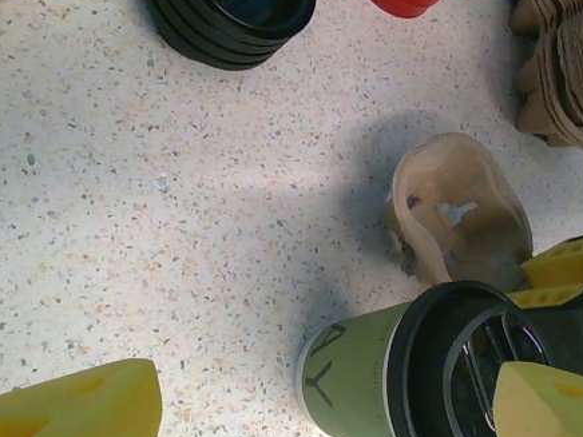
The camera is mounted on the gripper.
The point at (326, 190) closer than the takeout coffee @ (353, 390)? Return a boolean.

false

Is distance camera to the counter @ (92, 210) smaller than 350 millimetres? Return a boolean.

true

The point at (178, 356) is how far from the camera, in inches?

I'd estimate 10.6 inches.

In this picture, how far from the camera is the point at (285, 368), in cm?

About 29.8 centimetres from the camera.

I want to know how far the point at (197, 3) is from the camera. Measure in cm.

Somewhere near 25.5 centimetres.

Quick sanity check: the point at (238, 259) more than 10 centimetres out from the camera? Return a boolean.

true

